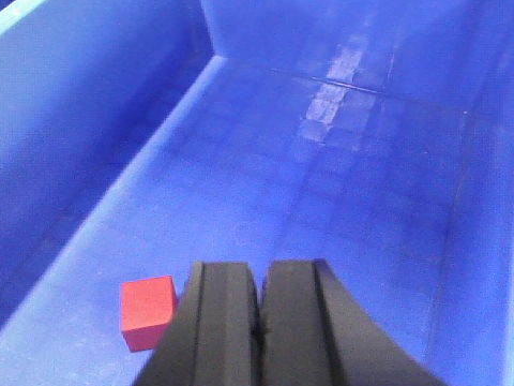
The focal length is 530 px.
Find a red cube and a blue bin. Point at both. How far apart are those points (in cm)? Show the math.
Red cube: at (148, 299), depth ≈ 35.8 cm
Blue bin: at (258, 89), depth ≈ 56.6 cm
Gap in the image plane ≈ 18.3 cm
Depth gap = 56.6 - 35.8 = 20.8 cm
Total distance = sqrt(gap in the image plane^2 + depth gap^2) = sqrt(18.3^2 + 20.8^2) = 27.7 cm
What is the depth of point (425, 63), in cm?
51.1
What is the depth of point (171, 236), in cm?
43.5
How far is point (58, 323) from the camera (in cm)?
38.4
